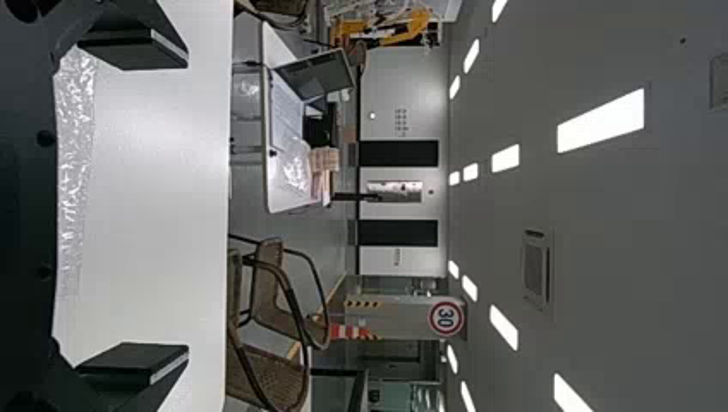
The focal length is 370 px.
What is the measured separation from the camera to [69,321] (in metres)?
0.330

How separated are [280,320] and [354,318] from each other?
6.386 metres

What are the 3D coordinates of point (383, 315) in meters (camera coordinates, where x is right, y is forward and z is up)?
(0.297, 8.003, -2.380)

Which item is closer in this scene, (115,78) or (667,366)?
(115,78)

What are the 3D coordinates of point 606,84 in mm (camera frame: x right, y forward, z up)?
(1817, 2835, 916)

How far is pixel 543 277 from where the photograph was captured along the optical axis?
154.00 inches

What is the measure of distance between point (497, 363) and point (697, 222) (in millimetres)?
4278

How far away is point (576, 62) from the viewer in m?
3.343

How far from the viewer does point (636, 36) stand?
8.203ft

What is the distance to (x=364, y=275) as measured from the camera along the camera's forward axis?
10290 millimetres

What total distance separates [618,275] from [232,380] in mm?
2634

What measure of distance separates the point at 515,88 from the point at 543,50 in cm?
90.1

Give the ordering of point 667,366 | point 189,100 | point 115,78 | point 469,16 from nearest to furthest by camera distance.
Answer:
1. point 115,78
2. point 189,100
3. point 667,366
4. point 469,16

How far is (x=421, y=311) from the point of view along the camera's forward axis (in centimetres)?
798.2

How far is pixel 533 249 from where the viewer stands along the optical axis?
419.0 cm

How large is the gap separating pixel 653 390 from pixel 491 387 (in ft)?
12.860

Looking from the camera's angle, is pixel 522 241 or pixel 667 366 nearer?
pixel 667 366

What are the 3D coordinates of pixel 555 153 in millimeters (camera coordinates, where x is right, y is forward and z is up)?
(1868, 3740, 511)

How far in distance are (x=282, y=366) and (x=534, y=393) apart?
12.253ft

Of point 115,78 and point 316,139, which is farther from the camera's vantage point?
point 316,139

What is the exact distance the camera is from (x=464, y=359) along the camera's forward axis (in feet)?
25.733

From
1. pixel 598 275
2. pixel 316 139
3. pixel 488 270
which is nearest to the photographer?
pixel 316 139

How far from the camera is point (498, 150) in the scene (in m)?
5.703
